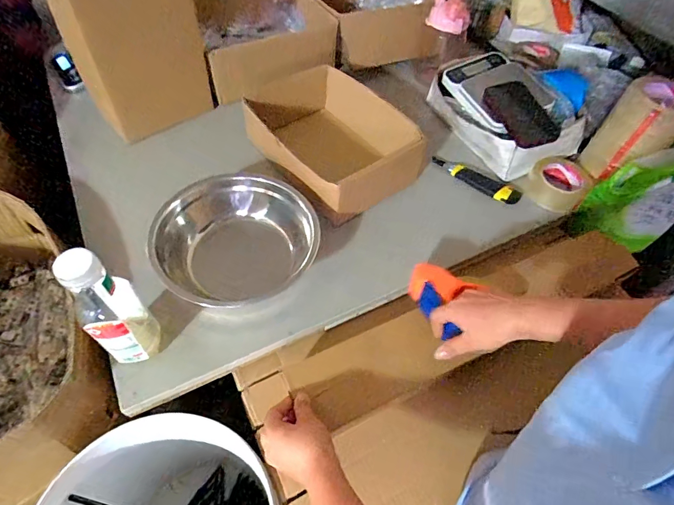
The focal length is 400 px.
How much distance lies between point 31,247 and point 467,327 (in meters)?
0.87

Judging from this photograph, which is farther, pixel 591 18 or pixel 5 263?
pixel 591 18

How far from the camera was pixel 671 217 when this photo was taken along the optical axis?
2.592ft

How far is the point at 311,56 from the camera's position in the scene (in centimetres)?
99.0

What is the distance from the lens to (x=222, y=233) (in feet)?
2.28

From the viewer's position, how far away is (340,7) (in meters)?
1.29

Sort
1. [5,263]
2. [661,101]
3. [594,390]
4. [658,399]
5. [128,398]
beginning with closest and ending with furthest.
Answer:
1. [658,399]
2. [594,390]
3. [128,398]
4. [661,101]
5. [5,263]

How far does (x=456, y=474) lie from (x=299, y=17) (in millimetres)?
1102

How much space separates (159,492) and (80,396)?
37.6 cm

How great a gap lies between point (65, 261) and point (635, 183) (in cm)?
86.7

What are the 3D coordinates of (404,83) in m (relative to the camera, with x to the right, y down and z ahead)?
(0.168, -0.426, 1.019)

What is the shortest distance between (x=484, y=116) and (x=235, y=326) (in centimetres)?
62.9

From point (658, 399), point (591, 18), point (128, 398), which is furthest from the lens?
point (591, 18)

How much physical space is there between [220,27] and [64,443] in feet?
3.39

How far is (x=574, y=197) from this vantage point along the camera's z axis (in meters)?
0.77

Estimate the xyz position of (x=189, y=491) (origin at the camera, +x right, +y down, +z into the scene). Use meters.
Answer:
(-0.295, 0.479, 0.807)

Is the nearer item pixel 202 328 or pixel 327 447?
pixel 327 447

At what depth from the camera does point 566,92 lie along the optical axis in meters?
0.80

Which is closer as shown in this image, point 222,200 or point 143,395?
point 143,395

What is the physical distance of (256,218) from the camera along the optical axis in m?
0.70

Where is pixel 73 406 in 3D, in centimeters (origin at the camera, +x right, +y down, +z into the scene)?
(-34.6, 20.2, 53.0)

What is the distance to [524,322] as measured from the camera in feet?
1.50

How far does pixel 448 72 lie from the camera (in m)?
0.88
